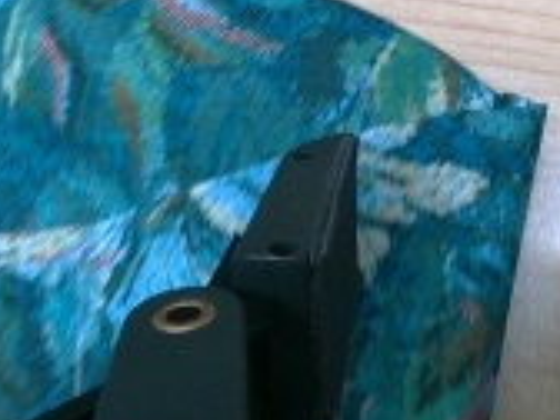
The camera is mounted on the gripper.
Is point [285, 291] more distant from the camera than 30 millimeters?
Options: Yes | No
Answer: Yes
Tell me how much more distant point [75, 41] is than point [175, 195].
Options: 47 millimeters | 11 millimeters | 23 millimeters
Answer: 23 millimeters
What's the range from the camera to point [128, 238]?
Options: 132 millimeters | 209 millimeters | 53 millimeters | 83 millimeters
Answer: 132 millimeters
please estimate depth for point [198, 31]
Options: 272 millimeters | 144 millimeters
Answer: 144 millimeters
From this vantage point, how far off is point [121, 291]?
Options: 118 millimeters | 56 millimeters
Answer: 118 millimeters
